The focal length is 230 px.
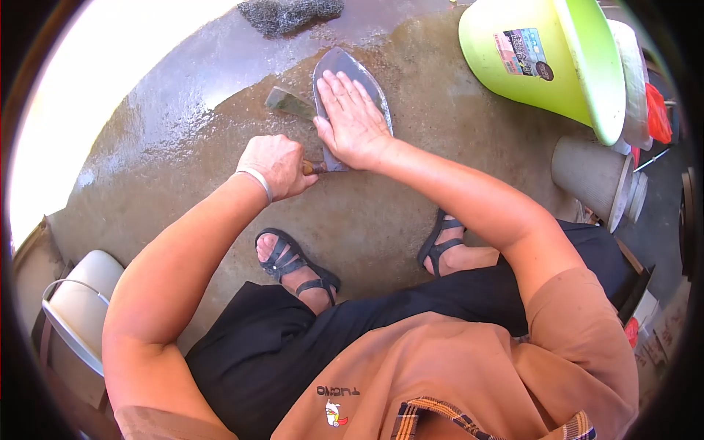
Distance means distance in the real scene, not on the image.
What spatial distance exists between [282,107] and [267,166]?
0.10 m

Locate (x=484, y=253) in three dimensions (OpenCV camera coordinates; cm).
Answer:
(26.5, 6.0, 40.1)

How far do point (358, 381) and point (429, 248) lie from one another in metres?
0.41

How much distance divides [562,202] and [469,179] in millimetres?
809

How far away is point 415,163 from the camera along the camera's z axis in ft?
0.88

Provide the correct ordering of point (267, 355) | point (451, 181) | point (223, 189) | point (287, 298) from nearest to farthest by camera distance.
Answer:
point (267, 355) < point (223, 189) < point (451, 181) < point (287, 298)

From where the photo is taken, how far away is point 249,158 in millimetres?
257

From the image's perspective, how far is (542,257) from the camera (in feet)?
0.54

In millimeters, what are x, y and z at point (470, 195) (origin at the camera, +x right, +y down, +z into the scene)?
(138, -34, 240)

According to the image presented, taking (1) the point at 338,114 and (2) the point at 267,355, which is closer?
(2) the point at 267,355

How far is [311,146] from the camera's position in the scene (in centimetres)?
38.7

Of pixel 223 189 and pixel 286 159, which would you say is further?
pixel 286 159

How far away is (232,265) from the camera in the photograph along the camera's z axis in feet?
1.52

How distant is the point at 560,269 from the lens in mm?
146

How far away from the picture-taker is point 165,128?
28.5cm

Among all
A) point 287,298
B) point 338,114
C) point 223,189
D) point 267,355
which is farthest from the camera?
point 287,298

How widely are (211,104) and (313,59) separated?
0.20 meters

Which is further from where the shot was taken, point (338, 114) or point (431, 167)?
point (338, 114)

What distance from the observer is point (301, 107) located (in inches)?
11.83

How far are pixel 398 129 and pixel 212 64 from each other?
1.246 feet

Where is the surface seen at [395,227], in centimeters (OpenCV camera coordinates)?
(9.4, 0.9, 50.7)

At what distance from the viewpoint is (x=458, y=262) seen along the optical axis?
0.44 meters

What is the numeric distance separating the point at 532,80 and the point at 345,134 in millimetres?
315
